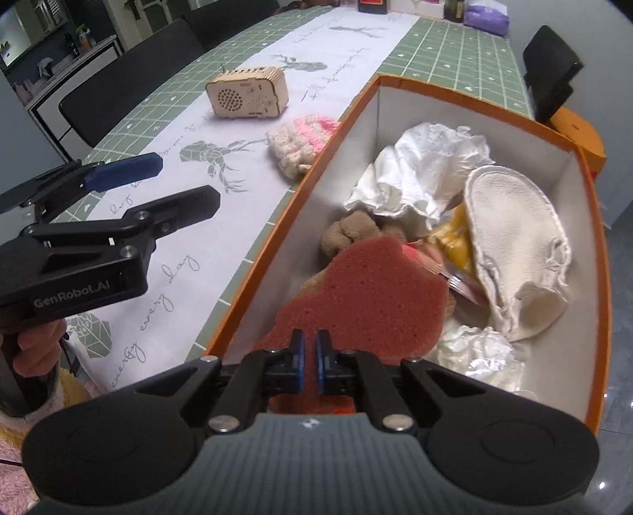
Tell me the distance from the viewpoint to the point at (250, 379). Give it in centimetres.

approximately 7.5 centimetres

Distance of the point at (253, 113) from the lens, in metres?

approximately 0.389 metres

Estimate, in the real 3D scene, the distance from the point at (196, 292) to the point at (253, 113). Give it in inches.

approximately 10.9 inches

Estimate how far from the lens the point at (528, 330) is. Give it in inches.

approximately 7.3 inches

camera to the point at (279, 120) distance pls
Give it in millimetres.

approximately 387 millimetres

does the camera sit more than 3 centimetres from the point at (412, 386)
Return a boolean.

true

